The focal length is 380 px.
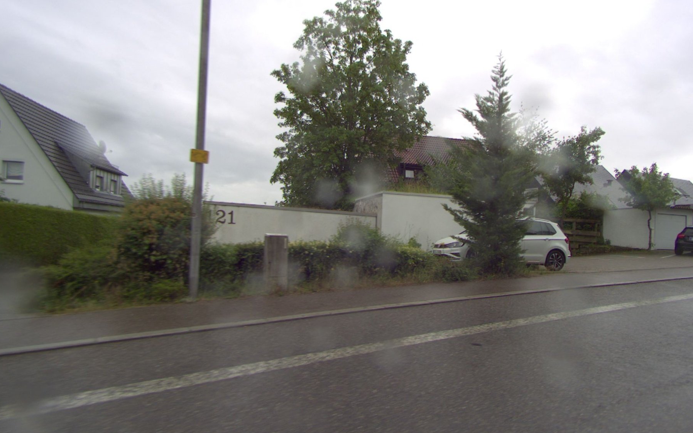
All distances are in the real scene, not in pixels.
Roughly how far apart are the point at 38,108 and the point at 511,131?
27608 mm

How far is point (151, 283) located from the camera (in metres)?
6.39

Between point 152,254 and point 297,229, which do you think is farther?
point 297,229

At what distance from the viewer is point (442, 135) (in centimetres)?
1026

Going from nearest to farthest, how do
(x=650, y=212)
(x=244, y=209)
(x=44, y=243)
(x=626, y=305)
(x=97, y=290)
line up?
(x=97, y=290) → (x=626, y=305) → (x=244, y=209) → (x=44, y=243) → (x=650, y=212)

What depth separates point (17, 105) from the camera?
2130 centimetres

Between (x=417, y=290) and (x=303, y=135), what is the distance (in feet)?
35.9

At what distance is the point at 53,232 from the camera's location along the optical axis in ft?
49.2

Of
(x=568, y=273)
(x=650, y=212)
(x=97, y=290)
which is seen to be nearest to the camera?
(x=97, y=290)

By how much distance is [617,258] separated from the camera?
50.8 feet

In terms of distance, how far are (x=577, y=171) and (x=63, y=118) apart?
110 feet

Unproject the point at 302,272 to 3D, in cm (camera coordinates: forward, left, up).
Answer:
(786, 91, -110)

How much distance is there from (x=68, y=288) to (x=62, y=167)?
66.1 feet

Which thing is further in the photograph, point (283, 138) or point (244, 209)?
point (283, 138)

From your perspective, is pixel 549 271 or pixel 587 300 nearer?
pixel 587 300

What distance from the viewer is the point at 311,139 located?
56.8ft

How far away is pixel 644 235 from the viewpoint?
2048cm

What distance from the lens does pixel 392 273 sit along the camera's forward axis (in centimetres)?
874

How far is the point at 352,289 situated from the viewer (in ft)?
25.6

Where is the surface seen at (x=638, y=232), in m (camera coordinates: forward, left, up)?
(20.78, -16.14, -0.86)

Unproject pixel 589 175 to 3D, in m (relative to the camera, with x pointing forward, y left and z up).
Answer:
(21.85, -14.08, 2.27)

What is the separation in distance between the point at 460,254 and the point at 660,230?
17772 millimetres

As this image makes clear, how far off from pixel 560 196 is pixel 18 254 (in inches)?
1015
